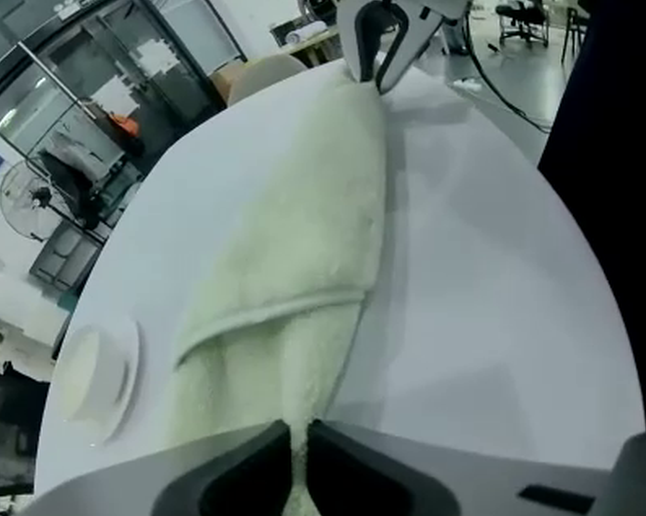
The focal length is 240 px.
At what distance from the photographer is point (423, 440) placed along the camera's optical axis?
100mm

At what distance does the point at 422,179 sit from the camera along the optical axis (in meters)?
0.208

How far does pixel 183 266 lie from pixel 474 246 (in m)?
0.276

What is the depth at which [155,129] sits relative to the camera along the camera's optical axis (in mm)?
2863

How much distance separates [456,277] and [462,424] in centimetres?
8.6

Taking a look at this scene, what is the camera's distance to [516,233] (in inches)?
5.95

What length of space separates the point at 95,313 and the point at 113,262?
10.6 centimetres

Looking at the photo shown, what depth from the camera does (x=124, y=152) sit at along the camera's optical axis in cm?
254.0

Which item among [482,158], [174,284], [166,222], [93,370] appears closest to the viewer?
[93,370]

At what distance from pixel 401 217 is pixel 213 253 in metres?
0.184

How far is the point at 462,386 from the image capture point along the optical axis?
0.360ft

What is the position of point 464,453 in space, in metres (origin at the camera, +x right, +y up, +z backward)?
(0.081, -0.101, -0.099)

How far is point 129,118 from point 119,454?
393.8 centimetres

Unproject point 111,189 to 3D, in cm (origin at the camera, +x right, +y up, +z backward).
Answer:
(-269.6, 102.2, -254.1)

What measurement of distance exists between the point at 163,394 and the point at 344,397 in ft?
0.509

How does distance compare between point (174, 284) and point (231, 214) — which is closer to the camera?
point (174, 284)

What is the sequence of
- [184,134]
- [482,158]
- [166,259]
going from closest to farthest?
[482,158] < [166,259] < [184,134]

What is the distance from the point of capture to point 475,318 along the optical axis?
0.129 metres

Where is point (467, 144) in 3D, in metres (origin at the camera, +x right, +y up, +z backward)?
(0.139, 0.112, -0.219)

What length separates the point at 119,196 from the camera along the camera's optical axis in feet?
8.691

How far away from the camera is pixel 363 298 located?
0.519ft

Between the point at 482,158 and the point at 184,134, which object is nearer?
the point at 482,158

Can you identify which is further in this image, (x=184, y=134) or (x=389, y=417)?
(x=184, y=134)
